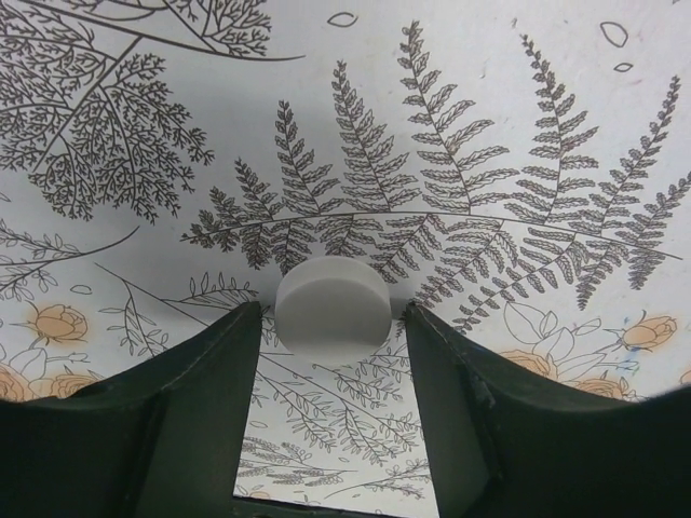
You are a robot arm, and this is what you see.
checking depth order, the white round cap @ x=333, y=305 or the surface at x=348, y=491 nearer the camera?
=> the white round cap @ x=333, y=305
Of the surface at x=292, y=93 and the surface at x=261, y=239, which lies nearer to the camera?
=> the surface at x=292, y=93
how far away is the surface at x=222, y=234 from the camera in this shot
Use cm.
=> 13.3 cm
Figure out whether the surface at x=605, y=17 or the surface at x=168, y=193 is nearer the camera.
=> the surface at x=605, y=17
Please report the distance between the lens and the surface at x=510, y=134. Use cm.
=> 11.7 cm
Please give distance of the white round cap @ x=333, y=305 from the surface at x=261, y=239. Use cm.
=> 3.1 cm
